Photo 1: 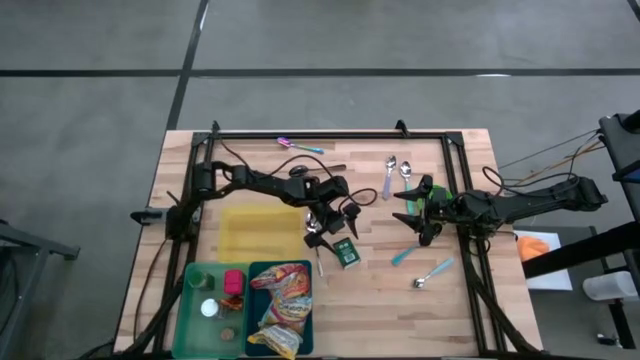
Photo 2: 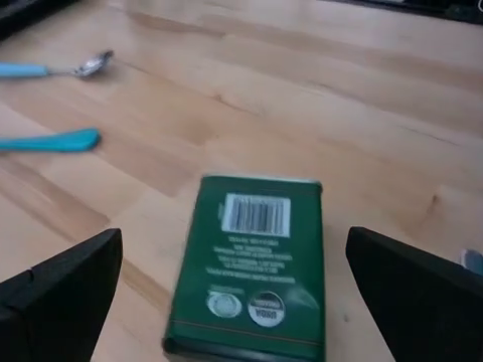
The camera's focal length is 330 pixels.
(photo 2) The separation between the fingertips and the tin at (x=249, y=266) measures 2.5cm.
